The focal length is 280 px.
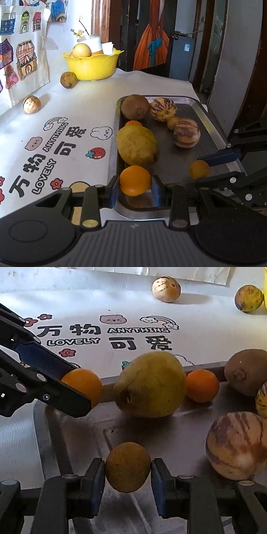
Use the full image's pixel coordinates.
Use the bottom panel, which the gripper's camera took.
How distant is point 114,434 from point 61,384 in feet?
0.219

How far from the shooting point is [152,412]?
0.693ft

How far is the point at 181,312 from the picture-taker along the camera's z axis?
17.03 inches

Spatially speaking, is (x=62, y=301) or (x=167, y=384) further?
(x=62, y=301)

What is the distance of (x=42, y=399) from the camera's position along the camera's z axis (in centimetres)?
16.8

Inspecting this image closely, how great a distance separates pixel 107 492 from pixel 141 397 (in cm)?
7.3

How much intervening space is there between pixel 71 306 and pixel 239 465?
0.346 m

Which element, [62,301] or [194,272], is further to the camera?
[194,272]

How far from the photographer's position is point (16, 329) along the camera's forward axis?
19.7 cm

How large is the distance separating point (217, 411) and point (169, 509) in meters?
0.172

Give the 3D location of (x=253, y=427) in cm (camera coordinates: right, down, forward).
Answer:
(7.9, 1.8, 17.1)

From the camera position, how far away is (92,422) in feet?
0.745

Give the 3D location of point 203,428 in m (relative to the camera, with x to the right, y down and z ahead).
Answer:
(0.060, 0.024, 0.234)

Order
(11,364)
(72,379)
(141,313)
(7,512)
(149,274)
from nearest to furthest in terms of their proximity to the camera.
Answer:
1. (7,512)
2. (11,364)
3. (72,379)
4. (141,313)
5. (149,274)

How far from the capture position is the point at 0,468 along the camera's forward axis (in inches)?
7.16

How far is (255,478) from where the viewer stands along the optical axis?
0.192m

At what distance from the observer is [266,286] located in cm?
44.7

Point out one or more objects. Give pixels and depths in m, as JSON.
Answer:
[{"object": "small brown fruit", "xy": [127, 467], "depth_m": 0.134}]
